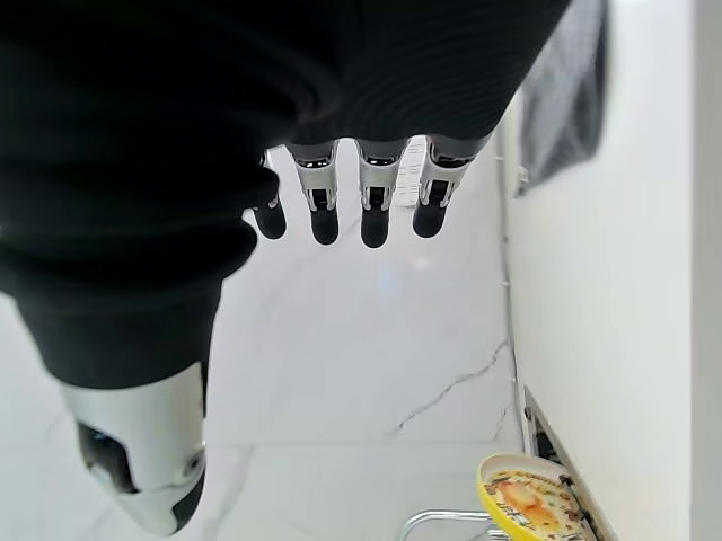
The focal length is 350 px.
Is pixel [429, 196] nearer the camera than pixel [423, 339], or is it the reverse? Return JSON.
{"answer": "pixel [429, 196]"}
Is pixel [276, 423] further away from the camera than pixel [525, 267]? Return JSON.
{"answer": true}
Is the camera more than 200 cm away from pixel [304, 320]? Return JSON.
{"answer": false}
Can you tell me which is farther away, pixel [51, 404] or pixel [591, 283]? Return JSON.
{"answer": "pixel [51, 404]"}
